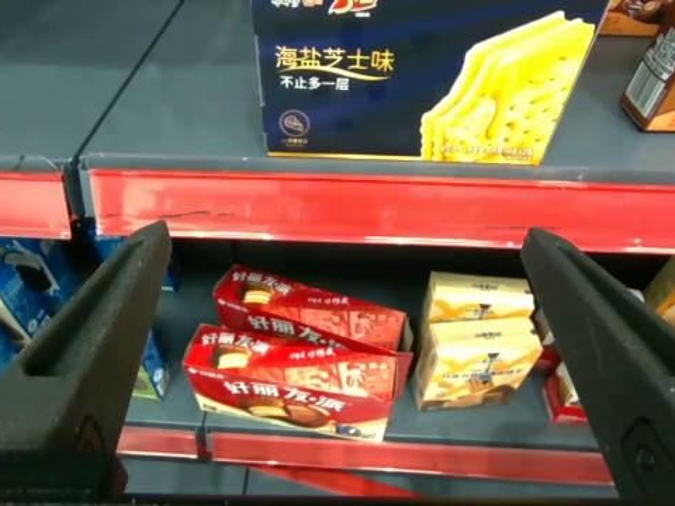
Camera-to-yellow cracker box near (433, 78) range?
Answer: 23.3 centimeters
Camera-to-spot at (474, 411) range?
Answer: 58.6 centimeters
Camera-to-spot at (528, 384) range?
Answer: 60.7 centimeters
Camera-to-spot at (474, 210) range?
Answer: 27.5 centimeters
Camera-to-spot at (343, 325) range?
Answer: 54.3 centimeters
Camera-to-spot at (42, 162) range?
Answer: 27.1 centimeters
Depth of the spot at (667, 363) from the viewer?
Answer: 8.4 centimeters
